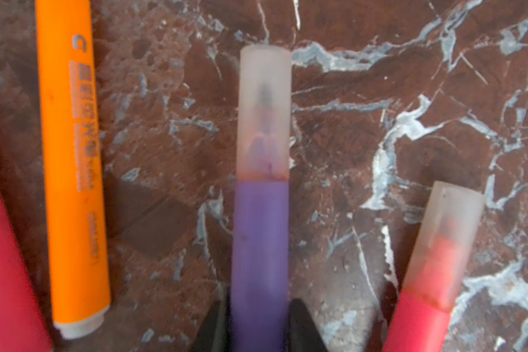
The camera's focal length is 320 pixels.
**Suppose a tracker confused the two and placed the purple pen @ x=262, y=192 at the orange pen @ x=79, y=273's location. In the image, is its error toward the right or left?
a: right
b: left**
b

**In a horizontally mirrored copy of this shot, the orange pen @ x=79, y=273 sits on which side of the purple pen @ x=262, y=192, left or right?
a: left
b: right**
b

